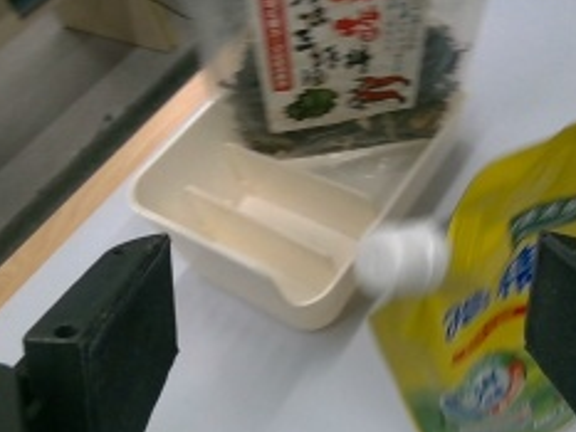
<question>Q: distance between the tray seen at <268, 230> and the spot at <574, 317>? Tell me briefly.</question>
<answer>That's roughly 26.3cm.</answer>
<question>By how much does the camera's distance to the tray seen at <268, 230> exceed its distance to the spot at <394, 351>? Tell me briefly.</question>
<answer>The gap is 14.4cm.</answer>
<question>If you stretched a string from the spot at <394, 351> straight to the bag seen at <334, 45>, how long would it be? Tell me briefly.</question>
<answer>19.5cm</answer>
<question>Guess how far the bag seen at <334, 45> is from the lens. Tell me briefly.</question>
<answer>Estimated at 32.0cm.</answer>
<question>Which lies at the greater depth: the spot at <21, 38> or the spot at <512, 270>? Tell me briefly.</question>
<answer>The spot at <21, 38> is farther.</answer>
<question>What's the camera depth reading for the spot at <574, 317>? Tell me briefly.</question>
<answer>Close to 8.5cm.</answer>
